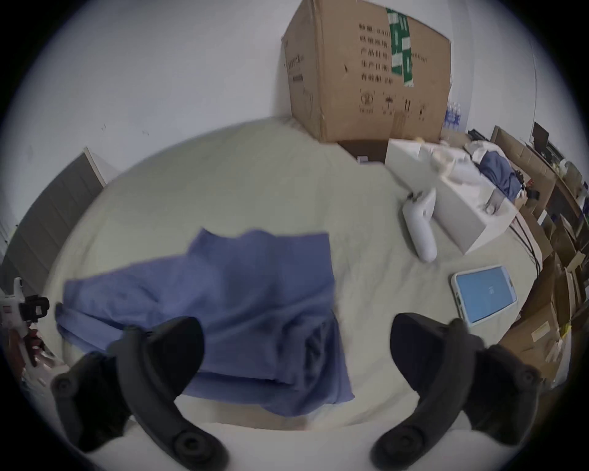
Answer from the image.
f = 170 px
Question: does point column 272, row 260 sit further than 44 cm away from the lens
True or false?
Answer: False.

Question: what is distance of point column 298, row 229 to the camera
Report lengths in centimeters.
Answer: 24.8 cm.

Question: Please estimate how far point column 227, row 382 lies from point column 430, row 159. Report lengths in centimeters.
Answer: 43.0 cm.

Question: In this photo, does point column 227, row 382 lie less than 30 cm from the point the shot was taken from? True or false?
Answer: True.

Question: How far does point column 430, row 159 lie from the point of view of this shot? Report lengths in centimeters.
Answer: 22.8 cm.

